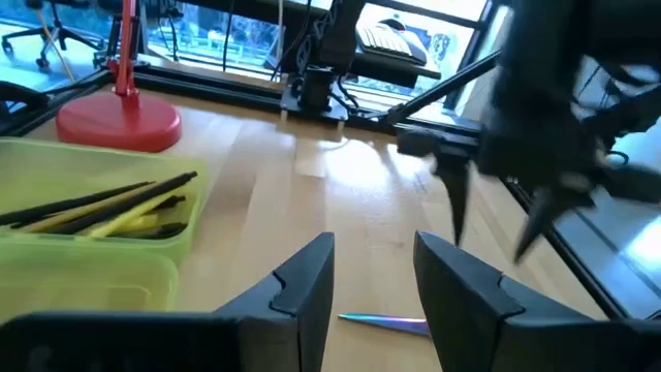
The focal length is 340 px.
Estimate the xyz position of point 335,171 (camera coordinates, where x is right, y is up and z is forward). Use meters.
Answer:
(0.002, 0.028, 0.512)

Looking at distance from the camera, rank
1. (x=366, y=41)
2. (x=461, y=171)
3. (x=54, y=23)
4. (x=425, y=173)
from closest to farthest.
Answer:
(x=461, y=171), (x=425, y=173), (x=366, y=41), (x=54, y=23)

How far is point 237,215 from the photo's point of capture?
1.266 feet

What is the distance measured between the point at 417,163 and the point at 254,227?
0.33 m

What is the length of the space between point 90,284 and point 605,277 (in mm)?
583

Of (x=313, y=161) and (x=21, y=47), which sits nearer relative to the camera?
(x=313, y=161)

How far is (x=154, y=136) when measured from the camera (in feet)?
1.44

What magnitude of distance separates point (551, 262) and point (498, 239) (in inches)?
2.81

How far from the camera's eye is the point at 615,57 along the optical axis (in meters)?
0.20

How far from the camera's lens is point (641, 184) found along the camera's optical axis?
0.755 ft

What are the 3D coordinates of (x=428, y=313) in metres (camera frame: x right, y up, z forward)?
(0.026, -0.034, 0.092)

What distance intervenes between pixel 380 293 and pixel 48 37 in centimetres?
336.2

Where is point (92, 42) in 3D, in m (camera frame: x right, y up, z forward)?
(-1.912, 1.162, 2.624)

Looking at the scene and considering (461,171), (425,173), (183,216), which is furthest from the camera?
(425,173)

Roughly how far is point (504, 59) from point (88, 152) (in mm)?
405

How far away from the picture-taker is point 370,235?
1.349 ft

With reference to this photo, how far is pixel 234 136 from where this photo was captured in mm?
526

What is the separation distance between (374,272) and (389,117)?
0.37 m

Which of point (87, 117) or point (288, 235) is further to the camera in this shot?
point (87, 117)

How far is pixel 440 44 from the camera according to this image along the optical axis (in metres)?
3.28

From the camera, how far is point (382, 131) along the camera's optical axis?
2.162ft

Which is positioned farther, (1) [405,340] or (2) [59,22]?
(2) [59,22]

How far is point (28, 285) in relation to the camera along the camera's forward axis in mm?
263
